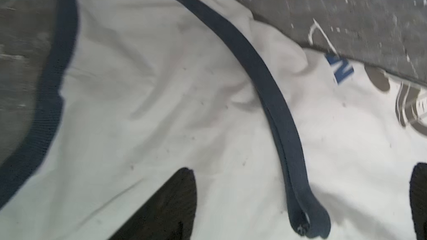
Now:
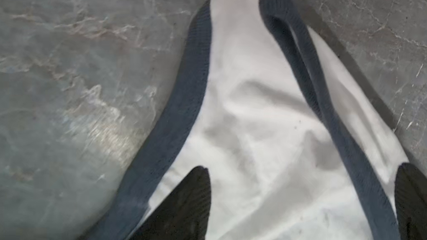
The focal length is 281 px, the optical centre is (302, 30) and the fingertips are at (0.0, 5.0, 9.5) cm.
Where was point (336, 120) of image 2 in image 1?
out of view
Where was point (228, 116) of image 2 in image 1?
[108, 30]
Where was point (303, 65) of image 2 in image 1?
out of view
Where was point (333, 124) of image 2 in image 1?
out of view
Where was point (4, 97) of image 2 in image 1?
out of view
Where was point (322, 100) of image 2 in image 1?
out of view
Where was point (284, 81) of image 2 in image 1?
out of view
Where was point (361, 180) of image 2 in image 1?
[224, 34]
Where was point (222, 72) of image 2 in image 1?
[92, 4]
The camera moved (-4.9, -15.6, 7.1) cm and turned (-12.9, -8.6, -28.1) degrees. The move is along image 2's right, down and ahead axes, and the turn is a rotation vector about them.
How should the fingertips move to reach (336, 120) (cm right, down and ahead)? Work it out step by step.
In image 1: out of view, so can't triangulate
Depth ≈ 16.5 cm
Right of the camera ≈ 2.0 cm
Down from the camera ≈ 4.9 cm
Offset = (right, down, depth) - fingertips = (2.0, 4.9, 16.5) - (0.0, 5.0, 9.5) = (2.0, -0.1, 7.0) cm
Between the fingers? no
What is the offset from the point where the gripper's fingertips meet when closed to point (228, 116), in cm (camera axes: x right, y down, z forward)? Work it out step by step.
In image 1: (108, 30)
Lens distortion: small
Without the rotation = (108, 30) rotated by (12.9, 8.6, 28.1) degrees = (191, -110)
Parallax in y = -110 - 116 = -226 px
Pixels from centre = -110 - 30 = -140 px
Depth = (focal length * move down - pixels from centre * move ahead) / parallax = (281 * (-15.6) - (-140) * 7.1) / (-226) = (-4383.6 - (-994)) / (-226) = -3389.6 / (-226) = 15.0 cm
Right of the camera ≈ -3.9 cm
Down from the camera ≈ 4.3 cm
Offset = (right, down, depth) - fingertips = (-3.9, 4.3, 15.0) - (0.0, 5.0, 9.5) = (-3.9, -0.7, 5.5) cm
Between the fingers? no
